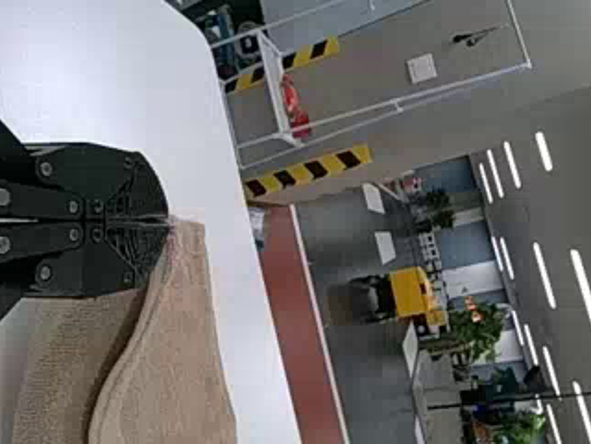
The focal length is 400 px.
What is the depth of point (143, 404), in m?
0.31
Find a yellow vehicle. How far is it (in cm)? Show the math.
Position in the image: (405, 293)
Edge pixels: (398, 271), (398, 317)
Size in the image = 317 − 271 = 46 px
Real size ≈ 53.8 cm
Distance = focal length × real size / size in the image = 400 × 53.8 / 46 = 467.8 cm
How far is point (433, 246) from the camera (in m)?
14.73
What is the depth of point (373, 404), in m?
4.04
